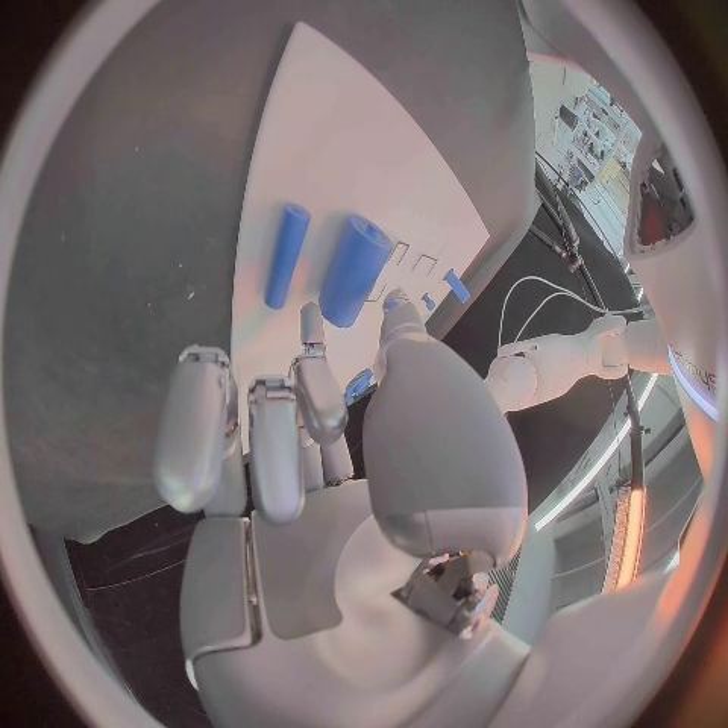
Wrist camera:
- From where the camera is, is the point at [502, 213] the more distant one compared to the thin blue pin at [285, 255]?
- Yes
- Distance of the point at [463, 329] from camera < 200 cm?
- Yes
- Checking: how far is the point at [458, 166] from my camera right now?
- The point at [458, 166] sits about 13.9 cm away.
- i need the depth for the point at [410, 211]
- About 15.0 cm.
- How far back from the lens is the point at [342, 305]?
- The depth is 13.8 cm.
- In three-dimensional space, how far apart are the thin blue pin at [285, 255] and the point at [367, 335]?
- About 18.9 cm apart.
